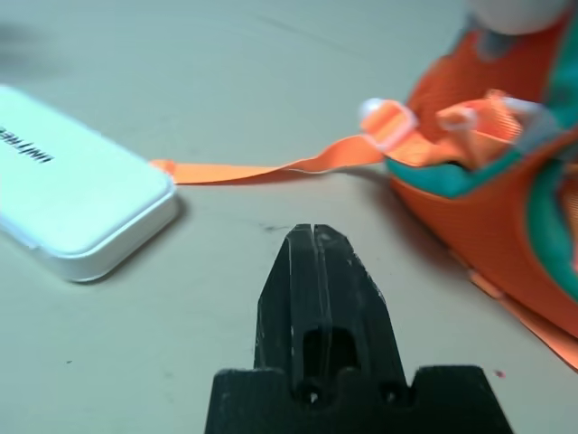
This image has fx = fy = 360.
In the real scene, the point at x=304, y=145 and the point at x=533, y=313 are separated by 21.0 cm, point to point.
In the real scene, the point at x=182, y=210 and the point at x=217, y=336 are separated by 9.7 cm, point to point.
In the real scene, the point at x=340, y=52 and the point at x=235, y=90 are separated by 19.0 cm, point to point.
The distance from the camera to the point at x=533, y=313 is 21.9 cm.
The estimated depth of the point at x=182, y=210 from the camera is 24.9 cm.
